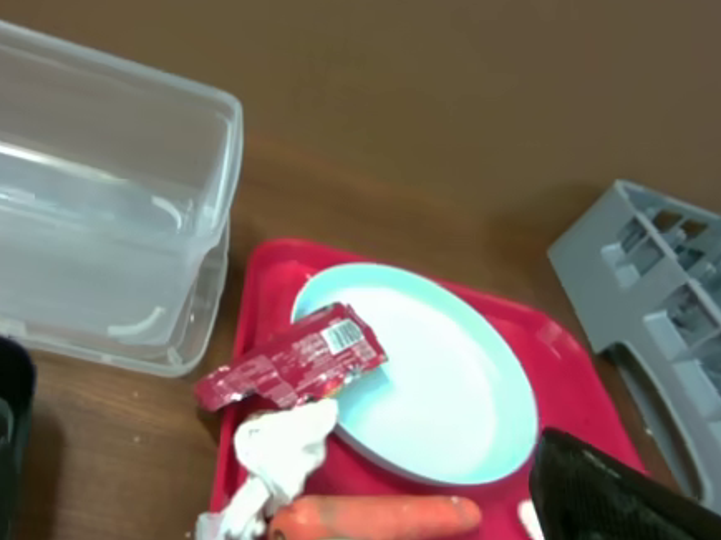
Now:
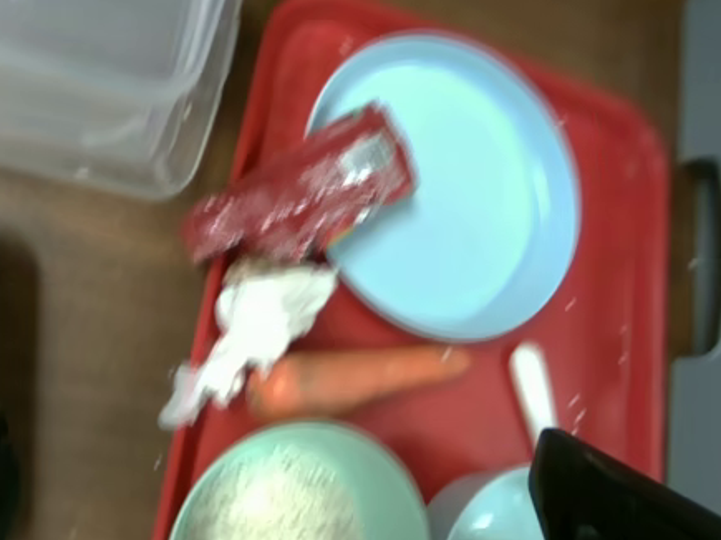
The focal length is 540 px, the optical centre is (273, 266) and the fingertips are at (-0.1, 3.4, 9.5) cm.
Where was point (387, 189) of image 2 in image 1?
[364, 358]
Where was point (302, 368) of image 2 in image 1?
[322, 501]
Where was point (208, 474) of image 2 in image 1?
out of view
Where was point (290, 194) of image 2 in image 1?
[286, 357]
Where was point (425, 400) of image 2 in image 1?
out of view
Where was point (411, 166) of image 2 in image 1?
[379, 344]
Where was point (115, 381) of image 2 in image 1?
out of view
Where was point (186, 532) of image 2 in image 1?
out of view
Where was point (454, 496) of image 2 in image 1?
out of view
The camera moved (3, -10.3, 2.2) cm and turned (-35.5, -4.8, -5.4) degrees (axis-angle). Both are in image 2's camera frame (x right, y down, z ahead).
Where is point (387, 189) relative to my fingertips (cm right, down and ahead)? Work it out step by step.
Match in image 1: (364, 358)
Lens distortion: small
Corrected for the turn = (364, 358) rotated by (35.5, 4.8, 5.4) degrees = (430, 16)
Shift in y = 16 - 189 = -173 px
Pixels from centre = 16 - 266 = -250 px
Depth = (focal length · move down - pixels from centre · move ahead) / shift = (540 · (-10.3) - (-250) · 2.2) / (-173) = (-5562 - (-550)) / (-173) = -5012 / (-173) = 29.0 cm
Right of the camera = (x - centre x) · depth / focal length = (387 - 273) · 29.0 / 540 = 6.1 cm
Down from the camera = (y - centre y) · depth / focal length = (189 - 266) · 29.0 / 540 = -4.1 cm
Offset = (right, down, depth) - fingertips = (6.1, -4.1, 29.0) - (-0.1, 3.4, 9.5) = (6.2, -7.5, 19.5) cm
Would the fingertips close on that exact spot? no
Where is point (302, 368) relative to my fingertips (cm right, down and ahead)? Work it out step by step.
Match in image 1: (322, 501)
Lens distortion: small
Corrected for the turn = (322, 501) rotated by (35.5, 4.8, 5.4) degrees = (359, 158)
Shift in y = 158 - 368 = -210 px
Pixels from centre = 158 - 266 = -108 px
Depth = (focal length · move down - pixels from centre · move ahead) / shift = (540 · (-10.3) - (-108) · 2.2) / (-210) = (-5562 - (-237.6)) / (-210) = -5324.4 / (-210) = 25.4 cm
Right of the camera = (x - centre x) · depth / focal length = (302 - 273) · 25.4 / 540 = 1.4 cm
Down from the camera = (y - centre y) · depth / focal length = (368 - 266) · 25.4 / 540 = 4.8 cm
Offset = (right, down, depth) - fingertips = (1.4, 4.8, 25.4) - (-0.1, 3.4, 9.5) = (1.5, 1.4, 15.9) cm
Would the fingertips close on that exact spot? no
